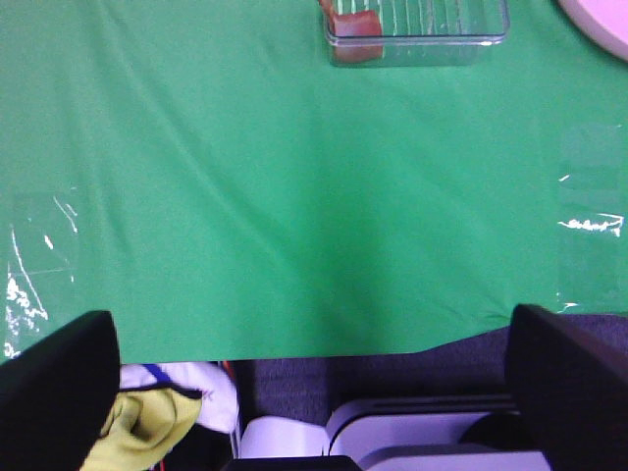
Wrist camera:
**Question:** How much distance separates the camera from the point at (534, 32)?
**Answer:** 16.0 inches, roughly.

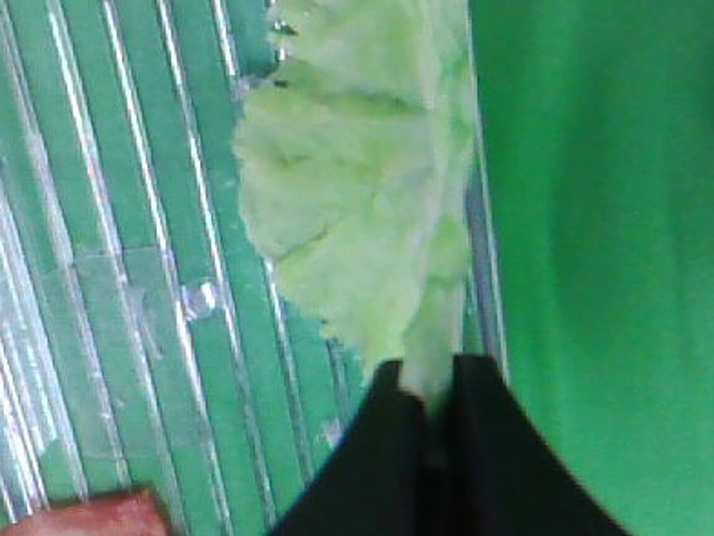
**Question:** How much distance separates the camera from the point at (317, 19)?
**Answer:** 6.7 inches, roughly.

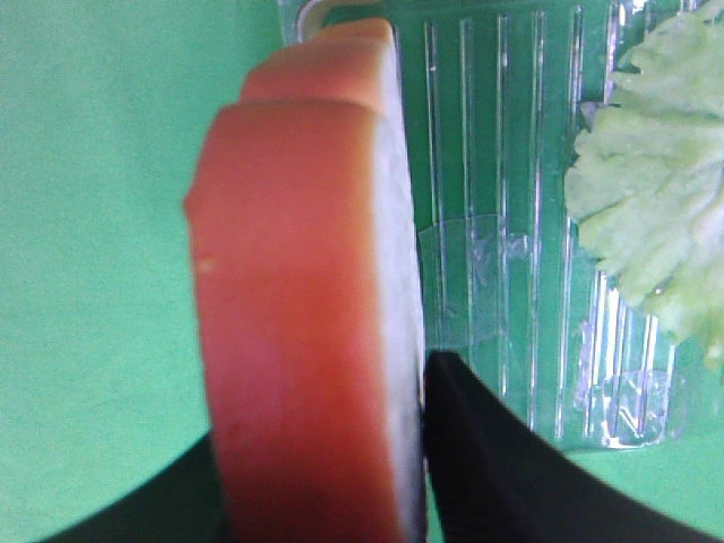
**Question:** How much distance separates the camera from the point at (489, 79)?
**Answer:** 6.9 inches, roughly.

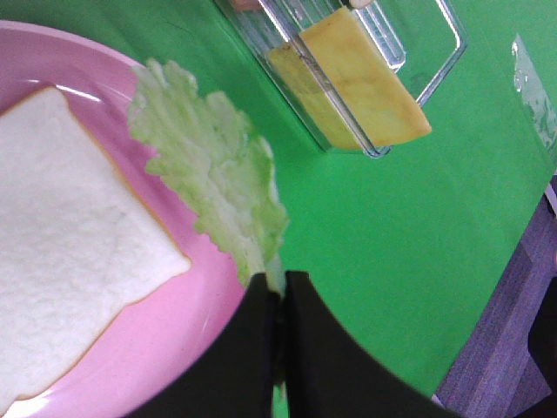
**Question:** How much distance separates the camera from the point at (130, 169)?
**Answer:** 8.6 inches, roughly.

